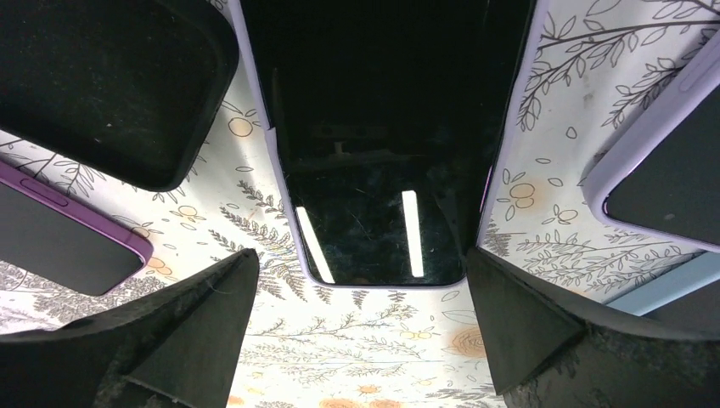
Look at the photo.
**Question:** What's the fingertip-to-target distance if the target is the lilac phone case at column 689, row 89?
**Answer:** 11.3 cm

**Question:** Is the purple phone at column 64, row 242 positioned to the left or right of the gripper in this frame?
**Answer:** left

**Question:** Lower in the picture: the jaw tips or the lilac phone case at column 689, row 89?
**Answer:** the jaw tips

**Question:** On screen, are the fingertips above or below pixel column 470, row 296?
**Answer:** above

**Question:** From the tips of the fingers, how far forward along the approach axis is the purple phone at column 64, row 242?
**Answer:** 1.5 cm

